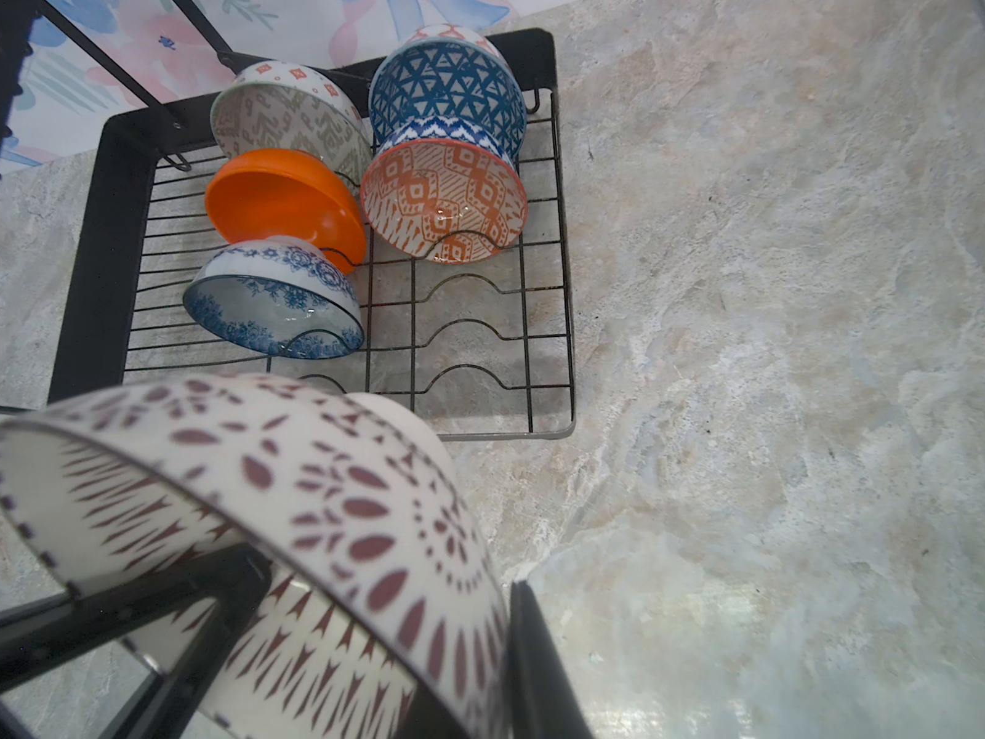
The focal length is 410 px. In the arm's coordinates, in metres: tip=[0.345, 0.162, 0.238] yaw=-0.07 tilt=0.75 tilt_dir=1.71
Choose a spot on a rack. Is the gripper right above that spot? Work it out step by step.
Rack: pixel (80, 269)
Spot straight below the gripper: (487, 607)
Gap right in the picture ≈ -0.371 m
Gap up in the picture ≈ 0.191 m
Picture right, in the arm's axes = (cos(yaw), sin(yaw)) = (cos(-0.07), sin(-0.07)) = (0.998, -0.070)
Picture up, in the arm's axes = (-sin(yaw), cos(yaw)) = (0.070, 0.998)
Move = gap right × picture right + gap up × picture up = -0.371 × (0.998, -0.070) + 0.191 × (0.070, 0.998) = (-0.357, 0.217) m
Target = tip + move = (0.345, 0.162) + (-0.357, 0.217) = (-0.012, 0.379) m
Distance to move = √((-0.357)² + 0.217²) = 0.418 m
Lined up (within 0.02 m)? 0.418 ≥ 0.02, so no
